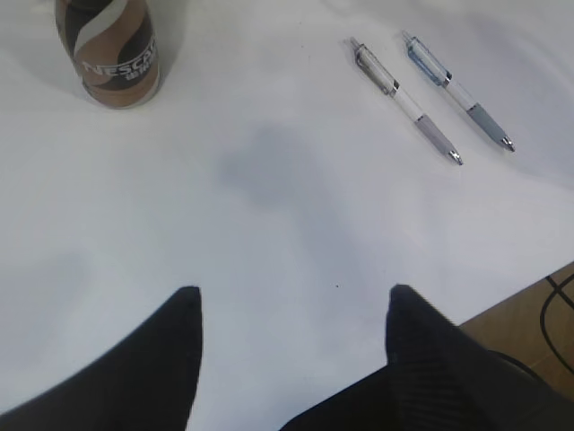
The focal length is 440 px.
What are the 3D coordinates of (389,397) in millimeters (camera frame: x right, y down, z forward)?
(77, 147, 335)

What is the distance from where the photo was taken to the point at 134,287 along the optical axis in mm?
314

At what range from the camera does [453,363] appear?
81 mm

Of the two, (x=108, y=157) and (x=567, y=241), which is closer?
(x=108, y=157)

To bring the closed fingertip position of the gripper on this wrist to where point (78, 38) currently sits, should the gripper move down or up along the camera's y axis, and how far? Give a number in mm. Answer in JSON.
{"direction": "up", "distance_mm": 126}

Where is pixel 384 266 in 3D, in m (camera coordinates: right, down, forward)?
(0.079, 0.052, 0.358)

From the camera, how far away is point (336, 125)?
37.8 cm

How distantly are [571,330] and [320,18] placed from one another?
1.145 metres

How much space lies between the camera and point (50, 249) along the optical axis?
309 millimetres

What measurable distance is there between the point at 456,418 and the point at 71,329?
28.7cm

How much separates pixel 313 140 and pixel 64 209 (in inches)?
7.75

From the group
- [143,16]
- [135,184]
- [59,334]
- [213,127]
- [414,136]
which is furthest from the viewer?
[414,136]

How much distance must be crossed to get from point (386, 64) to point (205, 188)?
0.658ft

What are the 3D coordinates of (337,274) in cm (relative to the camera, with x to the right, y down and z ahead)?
(4.0, 5.7, 34.8)

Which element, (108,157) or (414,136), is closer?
(108,157)

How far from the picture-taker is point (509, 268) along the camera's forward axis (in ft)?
1.252

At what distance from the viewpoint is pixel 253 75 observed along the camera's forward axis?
14.65 inches

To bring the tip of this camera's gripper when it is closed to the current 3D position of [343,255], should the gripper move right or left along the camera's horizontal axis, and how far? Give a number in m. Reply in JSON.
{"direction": "right", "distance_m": 0.043}

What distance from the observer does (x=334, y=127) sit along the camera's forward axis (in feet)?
1.237

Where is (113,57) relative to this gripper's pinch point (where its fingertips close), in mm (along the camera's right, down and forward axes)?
(-108, -120, 152)

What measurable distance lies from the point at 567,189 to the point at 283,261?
278 millimetres

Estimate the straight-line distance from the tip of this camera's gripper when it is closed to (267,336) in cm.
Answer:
21.7

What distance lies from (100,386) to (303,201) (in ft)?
0.944

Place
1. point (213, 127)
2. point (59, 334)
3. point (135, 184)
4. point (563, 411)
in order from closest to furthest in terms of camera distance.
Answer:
point (563, 411), point (59, 334), point (135, 184), point (213, 127)

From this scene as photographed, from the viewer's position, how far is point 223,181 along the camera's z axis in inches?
13.60

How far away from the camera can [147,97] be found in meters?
0.338

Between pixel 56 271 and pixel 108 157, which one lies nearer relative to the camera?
pixel 56 271
